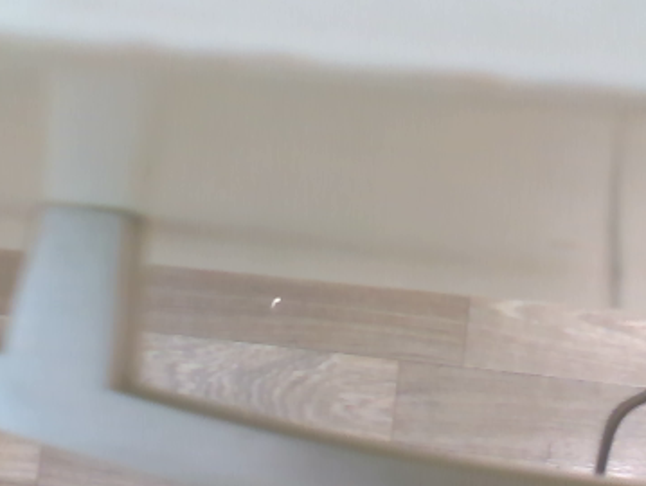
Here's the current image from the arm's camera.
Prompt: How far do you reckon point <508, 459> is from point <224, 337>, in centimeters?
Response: 24.6 cm

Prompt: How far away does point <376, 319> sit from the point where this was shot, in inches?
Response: 34.5 in

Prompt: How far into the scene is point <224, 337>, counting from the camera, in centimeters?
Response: 88.0 cm

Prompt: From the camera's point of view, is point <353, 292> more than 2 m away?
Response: Nope

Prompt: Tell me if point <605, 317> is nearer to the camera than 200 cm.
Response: Yep

